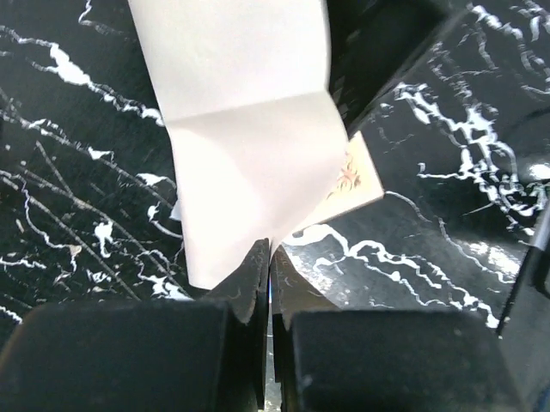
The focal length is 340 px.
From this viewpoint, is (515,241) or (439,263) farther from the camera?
(515,241)

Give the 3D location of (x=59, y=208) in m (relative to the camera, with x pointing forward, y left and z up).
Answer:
(0.192, 0.125, 0.001)

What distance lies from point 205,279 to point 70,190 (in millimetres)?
94

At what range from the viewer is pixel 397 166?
0.25 metres

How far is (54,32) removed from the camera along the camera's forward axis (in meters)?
0.20

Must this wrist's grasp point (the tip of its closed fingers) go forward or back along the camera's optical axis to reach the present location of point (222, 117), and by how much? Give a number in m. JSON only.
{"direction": "forward", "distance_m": 0.039}

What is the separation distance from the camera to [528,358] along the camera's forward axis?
0.27m

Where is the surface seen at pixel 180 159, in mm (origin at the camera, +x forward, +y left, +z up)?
(205, 58, 31)

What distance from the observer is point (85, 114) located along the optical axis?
0.20 metres

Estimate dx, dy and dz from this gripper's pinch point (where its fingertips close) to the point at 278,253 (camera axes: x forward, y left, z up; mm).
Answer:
(-20, -3, 2)

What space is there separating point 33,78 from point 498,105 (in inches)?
13.43

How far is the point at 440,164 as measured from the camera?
26.2cm

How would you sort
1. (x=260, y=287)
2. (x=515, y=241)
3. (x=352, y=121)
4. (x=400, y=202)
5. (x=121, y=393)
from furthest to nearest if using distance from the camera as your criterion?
(x=515, y=241), (x=400, y=202), (x=352, y=121), (x=260, y=287), (x=121, y=393)

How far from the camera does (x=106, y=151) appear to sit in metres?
0.20

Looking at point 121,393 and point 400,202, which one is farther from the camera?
point 400,202

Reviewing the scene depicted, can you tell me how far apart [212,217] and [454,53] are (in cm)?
23.8

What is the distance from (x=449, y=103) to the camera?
0.27 m

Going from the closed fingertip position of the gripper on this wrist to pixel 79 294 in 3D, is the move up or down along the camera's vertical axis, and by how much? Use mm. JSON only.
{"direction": "down", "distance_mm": 30}

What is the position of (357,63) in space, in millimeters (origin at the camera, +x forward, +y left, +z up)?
(129, -32, 57)

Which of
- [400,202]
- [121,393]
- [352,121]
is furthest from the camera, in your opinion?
[400,202]

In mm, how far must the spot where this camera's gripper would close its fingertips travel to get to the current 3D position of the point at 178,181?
90

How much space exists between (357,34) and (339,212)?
0.13m

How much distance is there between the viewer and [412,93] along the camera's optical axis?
259 millimetres

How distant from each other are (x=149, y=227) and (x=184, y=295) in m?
0.05

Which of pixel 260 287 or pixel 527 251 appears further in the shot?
pixel 527 251

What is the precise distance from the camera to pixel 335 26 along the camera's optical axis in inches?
5.00

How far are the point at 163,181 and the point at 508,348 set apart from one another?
294 millimetres
